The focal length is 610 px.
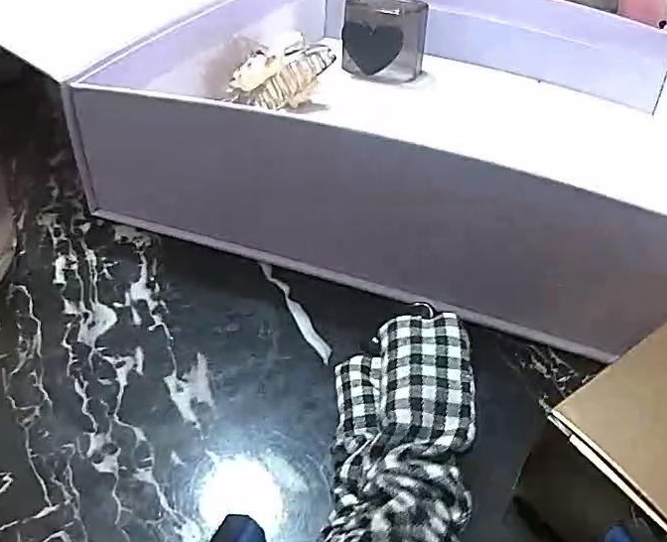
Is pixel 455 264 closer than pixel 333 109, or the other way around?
pixel 455 264

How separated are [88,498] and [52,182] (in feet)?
0.554

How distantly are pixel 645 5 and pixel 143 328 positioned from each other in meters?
0.326

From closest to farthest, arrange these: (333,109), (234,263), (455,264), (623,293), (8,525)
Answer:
(8,525)
(623,293)
(455,264)
(234,263)
(333,109)

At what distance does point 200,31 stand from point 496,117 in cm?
15.3

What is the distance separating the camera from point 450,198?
0.554 ft

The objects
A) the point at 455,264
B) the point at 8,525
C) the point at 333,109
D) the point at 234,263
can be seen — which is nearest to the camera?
the point at 8,525

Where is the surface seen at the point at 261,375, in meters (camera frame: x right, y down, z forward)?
(-0.021, 0.030, 0.176)

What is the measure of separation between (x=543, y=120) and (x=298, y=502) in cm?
24.1

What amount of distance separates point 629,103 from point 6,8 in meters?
0.331

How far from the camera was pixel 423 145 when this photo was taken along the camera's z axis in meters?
0.163

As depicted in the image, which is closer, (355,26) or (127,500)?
(127,500)

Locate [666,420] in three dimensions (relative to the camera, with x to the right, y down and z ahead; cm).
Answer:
(7.2, 3.1, 11.6)

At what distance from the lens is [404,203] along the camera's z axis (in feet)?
0.580

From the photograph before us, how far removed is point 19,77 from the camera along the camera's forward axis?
0.367m

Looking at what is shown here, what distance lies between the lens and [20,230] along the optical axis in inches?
9.24

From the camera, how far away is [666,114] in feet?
0.913

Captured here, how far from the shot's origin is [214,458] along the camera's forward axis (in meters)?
0.154

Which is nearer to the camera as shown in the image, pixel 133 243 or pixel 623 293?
pixel 623 293

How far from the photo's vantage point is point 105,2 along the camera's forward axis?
0.239 m

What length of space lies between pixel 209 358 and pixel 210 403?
0.056ft

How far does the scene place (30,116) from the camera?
0.320 m

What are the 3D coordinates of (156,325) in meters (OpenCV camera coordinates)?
(-0.058, 0.016, 0.192)
